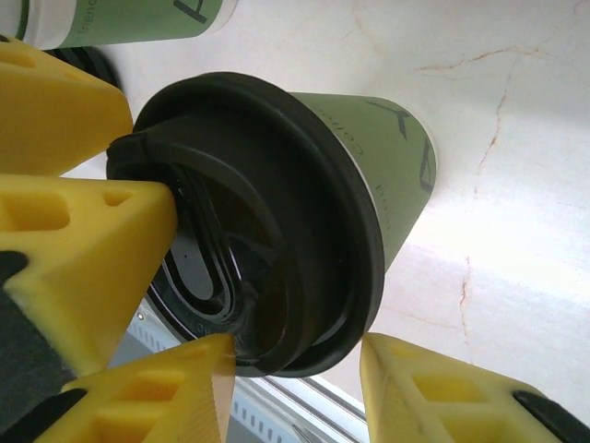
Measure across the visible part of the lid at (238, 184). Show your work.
Real size ≈ 8.3 cm
Edges: (201, 75), (303, 376)
Size in the image = sqrt((303 - 201)^2 + (376 - 75)^2) = 318 px
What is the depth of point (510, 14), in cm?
13.4
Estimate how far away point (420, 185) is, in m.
0.145
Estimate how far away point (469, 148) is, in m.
0.158
